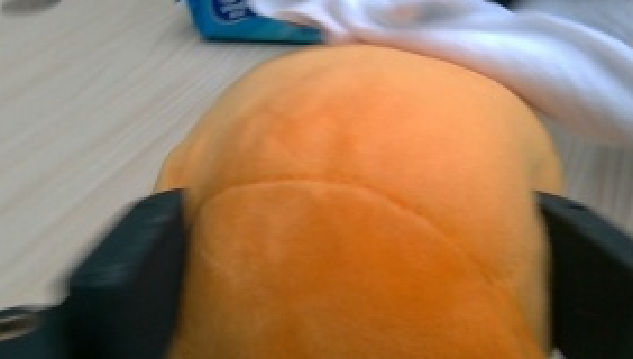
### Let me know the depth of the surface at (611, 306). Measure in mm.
71 millimeters

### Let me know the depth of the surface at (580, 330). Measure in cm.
8 centimeters

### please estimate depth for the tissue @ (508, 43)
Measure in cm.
11 centimeters

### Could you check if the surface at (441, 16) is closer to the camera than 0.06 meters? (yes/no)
no

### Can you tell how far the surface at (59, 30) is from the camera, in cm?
37 centimeters

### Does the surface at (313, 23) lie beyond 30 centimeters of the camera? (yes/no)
no

